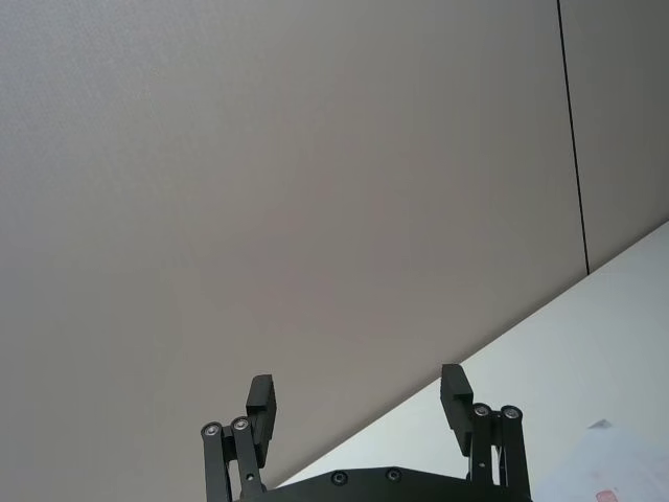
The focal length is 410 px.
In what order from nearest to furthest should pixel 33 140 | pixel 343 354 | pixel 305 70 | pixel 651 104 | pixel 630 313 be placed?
pixel 33 140 < pixel 305 70 < pixel 343 354 < pixel 630 313 < pixel 651 104

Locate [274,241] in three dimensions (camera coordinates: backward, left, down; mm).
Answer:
(-335, 50, -3)

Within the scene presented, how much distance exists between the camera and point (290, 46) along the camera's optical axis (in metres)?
0.321

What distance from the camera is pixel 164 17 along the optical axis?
27.7cm

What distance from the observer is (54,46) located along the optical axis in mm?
251

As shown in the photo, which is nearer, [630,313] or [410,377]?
[410,377]

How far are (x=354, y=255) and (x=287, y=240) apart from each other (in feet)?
0.219

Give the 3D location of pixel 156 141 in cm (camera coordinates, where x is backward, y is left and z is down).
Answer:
(-28.4, 12.5, -7.1)

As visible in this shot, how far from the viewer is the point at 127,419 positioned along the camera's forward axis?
299mm

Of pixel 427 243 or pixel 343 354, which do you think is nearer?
pixel 343 354

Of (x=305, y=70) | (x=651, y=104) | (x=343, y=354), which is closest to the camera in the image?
(x=305, y=70)

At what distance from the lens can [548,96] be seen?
1.540 feet

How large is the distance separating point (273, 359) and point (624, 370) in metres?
0.322

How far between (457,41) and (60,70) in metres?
0.336

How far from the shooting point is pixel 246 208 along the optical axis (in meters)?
0.320

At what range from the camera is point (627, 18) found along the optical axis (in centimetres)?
52.4

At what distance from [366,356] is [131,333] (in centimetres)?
20.6

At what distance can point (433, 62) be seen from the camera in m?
0.387

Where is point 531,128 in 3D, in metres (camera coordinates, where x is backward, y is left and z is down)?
(-0.463, -0.221, -0.132)

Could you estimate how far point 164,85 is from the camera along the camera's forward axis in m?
0.282

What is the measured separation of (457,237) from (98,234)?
0.324 m

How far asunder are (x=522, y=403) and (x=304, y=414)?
0.643 feet

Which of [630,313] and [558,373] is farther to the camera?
[630,313]
